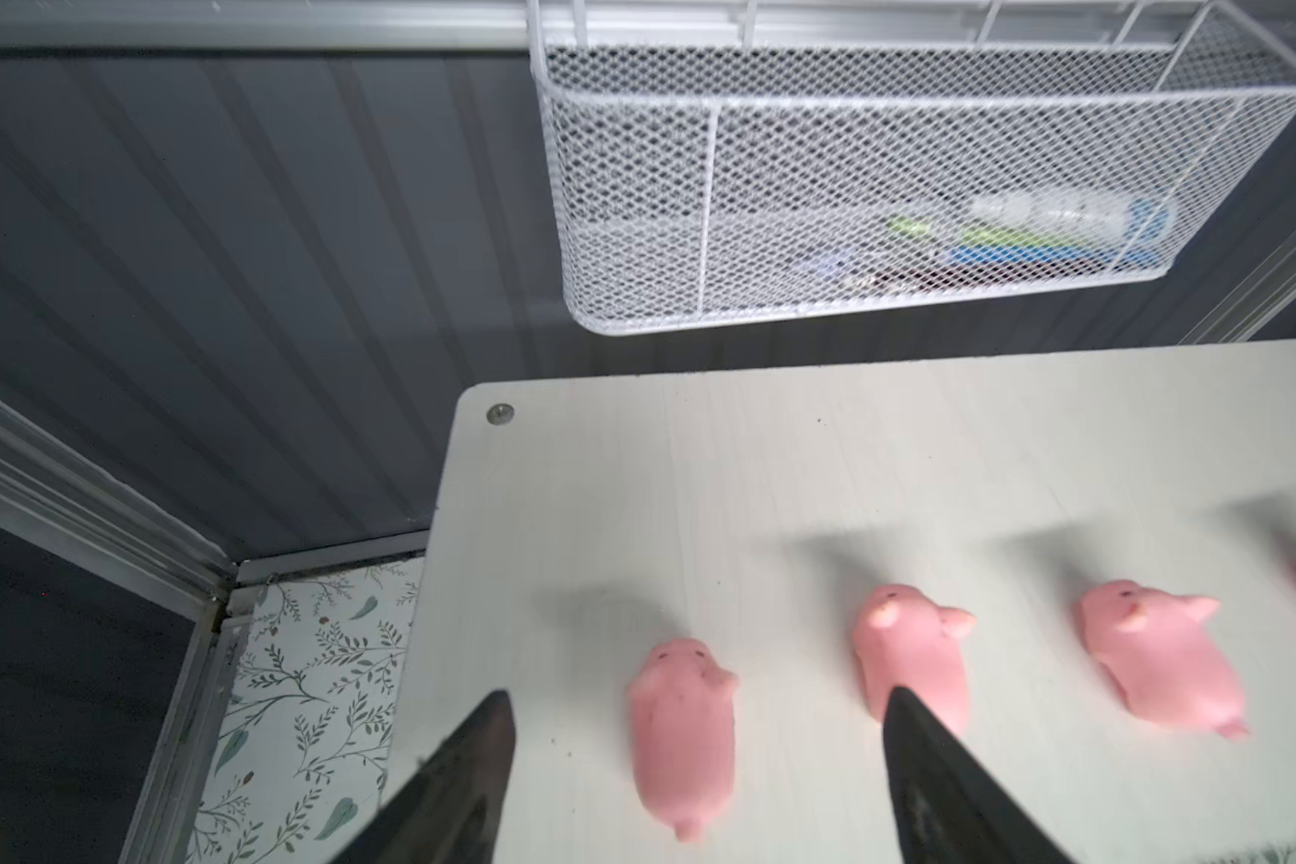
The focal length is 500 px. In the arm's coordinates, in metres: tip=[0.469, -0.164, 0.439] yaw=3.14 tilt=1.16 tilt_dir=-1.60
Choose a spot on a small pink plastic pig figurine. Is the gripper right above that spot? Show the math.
Small pink plastic pig figurine: at (679, 692)
Spot straight below the gripper: (685, 769)
Error right in the image ≈ -0.002 m
Error up in the image ≈ 0.017 m
Image right, in the arm's axes = (cos(yaw), sin(yaw)) = (cos(3.14), sin(3.14)) = (-1.000, 0.002)
Image up, in the arm's axes = (-sin(yaw), cos(yaw)) = (-0.002, -1.000)
Move = error right × image right + error up × image up = -0.002 × (-1.000, 0.002) + 0.017 × (-0.002, -1.000) = (0.002, -0.017) m
Target = tip + move = (0.469, -0.164) + (0.002, -0.017) = (0.471, -0.181) m
Distance to move = √(0.002² + (-0.017)²) = 0.017 m
Lined up (within 0.02 m)? 0.017 < 0.02, so yes
